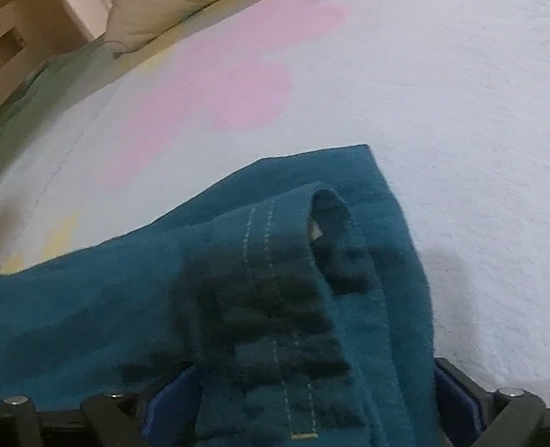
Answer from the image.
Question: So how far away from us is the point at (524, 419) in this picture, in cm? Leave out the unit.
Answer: 7.3

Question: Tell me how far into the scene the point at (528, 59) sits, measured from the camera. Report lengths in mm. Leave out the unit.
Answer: 221

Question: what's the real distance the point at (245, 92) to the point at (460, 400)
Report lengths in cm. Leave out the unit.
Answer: 29.9

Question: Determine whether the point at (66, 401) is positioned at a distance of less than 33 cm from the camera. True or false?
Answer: True.

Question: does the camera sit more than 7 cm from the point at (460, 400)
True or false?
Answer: True.

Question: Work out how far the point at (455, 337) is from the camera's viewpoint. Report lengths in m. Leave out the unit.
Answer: 0.141

